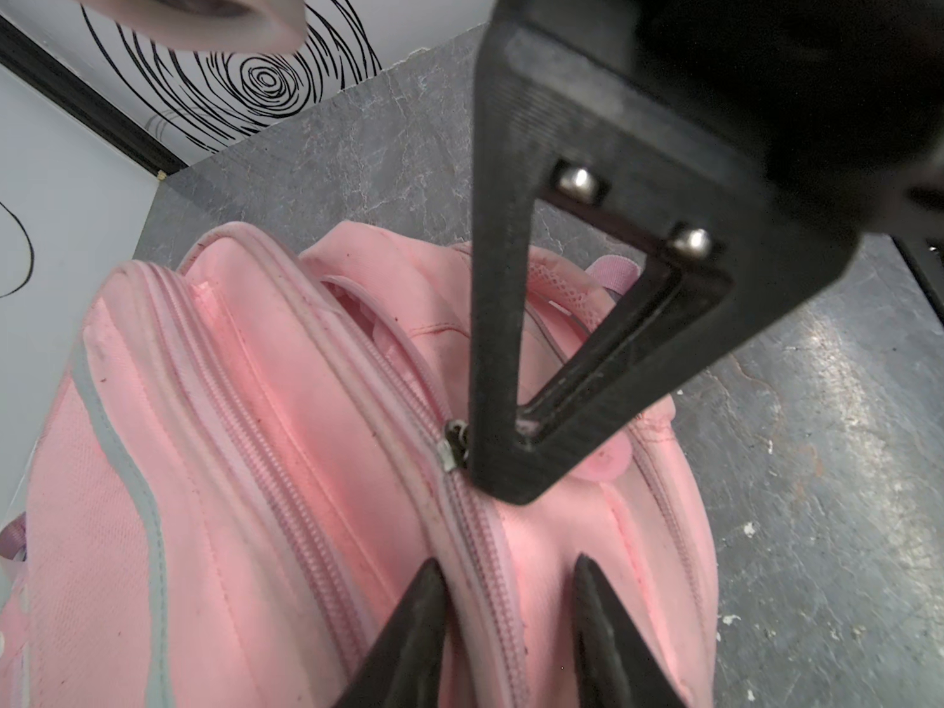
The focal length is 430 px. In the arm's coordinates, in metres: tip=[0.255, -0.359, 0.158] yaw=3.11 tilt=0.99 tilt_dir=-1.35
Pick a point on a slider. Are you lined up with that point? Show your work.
Slider: pixel (453, 448)
Spot straight below the gripper: (507, 579)
Gap right in the image ≈ -0.010 m
Gap up in the image ≈ 0.026 m
Image right, in the arm's axes = (cos(yaw), sin(yaw)) = (cos(3.11), sin(3.11)) = (-1.000, 0.032)
Image up, in the arm's axes = (-sin(yaw), cos(yaw)) = (-0.032, -1.000)
Move = gap right × image right + gap up × image up = -0.010 × (-1.000, 0.032) + 0.026 × (-0.032, -1.000) = (0.009, -0.026) m
New position = tip + move = (0.255, -0.359) + (0.009, -0.026) = (0.264, -0.385) m
Length of the move = √(0.009² + (-0.026)²) = 0.028 m
Lined up (within 0.02 m)? 0.028 ≥ 0.02, so no
